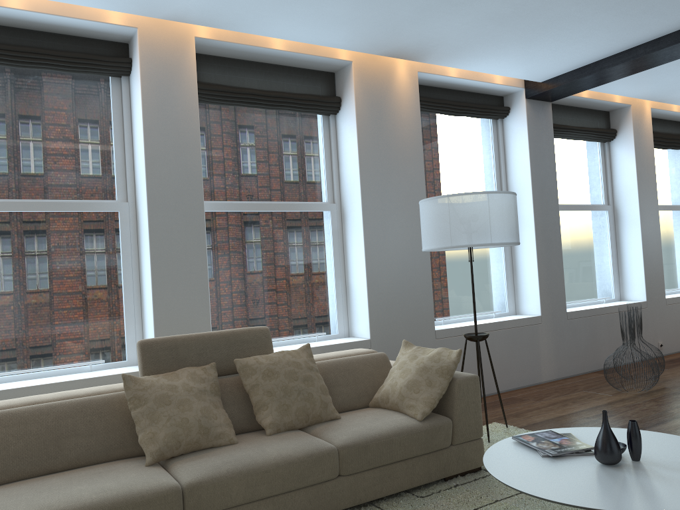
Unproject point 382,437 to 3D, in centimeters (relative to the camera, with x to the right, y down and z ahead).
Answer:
(23, 97, 312)

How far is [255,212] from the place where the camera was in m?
4.77

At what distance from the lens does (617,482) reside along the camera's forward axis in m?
2.17

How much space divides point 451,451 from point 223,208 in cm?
249

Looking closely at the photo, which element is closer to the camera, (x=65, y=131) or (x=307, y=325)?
(x=65, y=131)

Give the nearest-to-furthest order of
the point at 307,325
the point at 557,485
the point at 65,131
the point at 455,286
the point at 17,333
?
the point at 557,485 → the point at 17,333 → the point at 65,131 → the point at 307,325 → the point at 455,286

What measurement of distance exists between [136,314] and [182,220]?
0.77m

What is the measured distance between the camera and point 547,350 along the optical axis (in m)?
5.97

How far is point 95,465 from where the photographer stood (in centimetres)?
284

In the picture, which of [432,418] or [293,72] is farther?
[293,72]

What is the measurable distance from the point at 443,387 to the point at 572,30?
301cm

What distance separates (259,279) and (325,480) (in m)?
2.12

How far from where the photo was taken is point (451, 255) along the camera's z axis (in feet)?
19.1

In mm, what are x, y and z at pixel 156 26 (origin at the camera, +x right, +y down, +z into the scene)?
(-1276, -1585, 4092)

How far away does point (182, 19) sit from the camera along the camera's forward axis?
3.94 m

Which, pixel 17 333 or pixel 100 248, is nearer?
pixel 17 333

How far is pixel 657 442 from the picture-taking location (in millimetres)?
2599

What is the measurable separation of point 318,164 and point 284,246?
0.81m

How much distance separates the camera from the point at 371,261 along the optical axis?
4.92m

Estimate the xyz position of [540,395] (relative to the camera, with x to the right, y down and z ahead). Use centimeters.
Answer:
(184, 129, 540)

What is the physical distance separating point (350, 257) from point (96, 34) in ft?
8.41

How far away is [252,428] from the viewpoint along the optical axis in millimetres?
3284

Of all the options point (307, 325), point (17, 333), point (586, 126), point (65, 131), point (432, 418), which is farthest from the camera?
point (586, 126)
